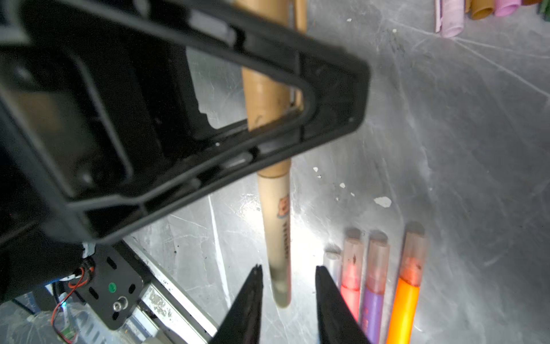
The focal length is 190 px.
For the log: distance between the spot at 324,28 and the spot at 474,194 in m?
Around 0.183 m
For the log: distance between the spot at 226,101 and the spot at 409,149 in m?
Around 0.174 m
For the log: distance between the spot at 480,153 and the spot at 406,312 in m?
Around 0.131 m
Tell me which of the spot at 474,194 and the spot at 324,28 sits nearer to the lens.
The spot at 474,194
Quick sanity check: the spot at 391,106 more than 0.1 m out from the camera?
Yes
Please verify whether the lens is less than 0.079 m from the spot at 226,101.
No
How far away does the spot at 480,153 sit from the point where this was shot in m?
Around 0.152 m
